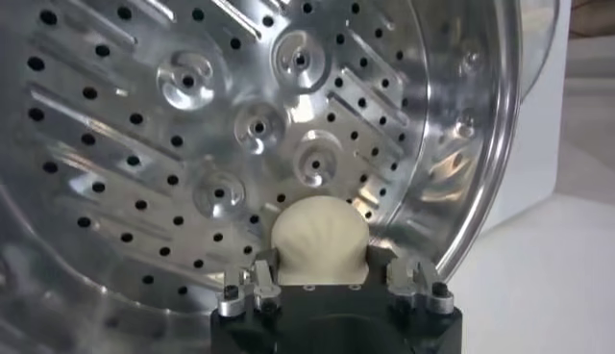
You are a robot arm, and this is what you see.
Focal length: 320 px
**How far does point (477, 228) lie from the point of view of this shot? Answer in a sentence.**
The z-distance from the camera to point (477, 228) is 221 mm.

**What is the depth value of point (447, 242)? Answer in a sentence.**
The camera's distance to point (447, 242) comes out to 228 mm.

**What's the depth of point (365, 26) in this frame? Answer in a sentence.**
Looking through the camera, point (365, 26) is about 220 mm away.

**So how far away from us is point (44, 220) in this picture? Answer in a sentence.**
Point (44, 220) lies at roughly 176 mm from the camera.

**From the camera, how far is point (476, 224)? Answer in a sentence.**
Point (476, 224) lies at roughly 221 mm from the camera.

